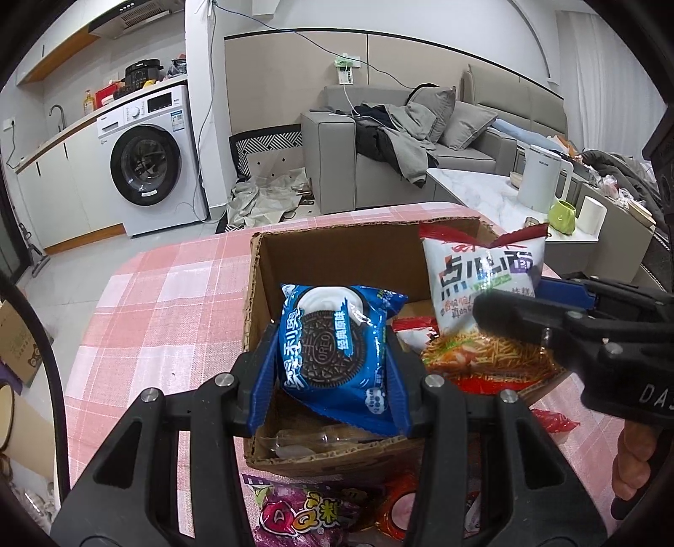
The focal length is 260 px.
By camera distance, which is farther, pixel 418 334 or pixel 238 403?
pixel 418 334

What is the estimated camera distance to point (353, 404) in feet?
0.294

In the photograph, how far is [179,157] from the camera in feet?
3.883

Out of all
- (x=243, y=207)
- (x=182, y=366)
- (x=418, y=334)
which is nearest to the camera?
(x=418, y=334)

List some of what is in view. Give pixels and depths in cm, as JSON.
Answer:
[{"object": "noodle bag", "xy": [485, 286], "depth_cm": 10.8}, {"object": "open cardboard box", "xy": [358, 248], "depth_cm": 20.7}, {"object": "blue Oreo pack", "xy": [337, 349], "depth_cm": 9.9}, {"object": "kettle", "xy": [541, 177], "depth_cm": 65.4}, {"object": "white side table", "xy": [485, 198], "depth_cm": 77.5}]

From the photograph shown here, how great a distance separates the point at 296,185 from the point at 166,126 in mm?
1005

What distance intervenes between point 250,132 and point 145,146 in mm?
814

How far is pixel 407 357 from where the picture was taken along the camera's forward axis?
9.1 cm

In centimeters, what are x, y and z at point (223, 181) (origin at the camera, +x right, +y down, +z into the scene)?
(-63.8, -48.6, 139.8)

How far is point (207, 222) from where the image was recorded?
57.33 inches

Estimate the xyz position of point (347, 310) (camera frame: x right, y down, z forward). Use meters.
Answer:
(0.007, 0.021, 0.112)

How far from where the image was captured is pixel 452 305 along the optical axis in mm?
118

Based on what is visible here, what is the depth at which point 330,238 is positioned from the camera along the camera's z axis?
0.200 metres

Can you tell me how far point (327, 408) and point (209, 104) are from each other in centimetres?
152.0

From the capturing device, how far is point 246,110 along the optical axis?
1.638 m

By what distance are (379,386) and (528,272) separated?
3.52 inches

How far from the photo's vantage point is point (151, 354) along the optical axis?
0.221 metres

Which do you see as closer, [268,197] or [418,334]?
[418,334]
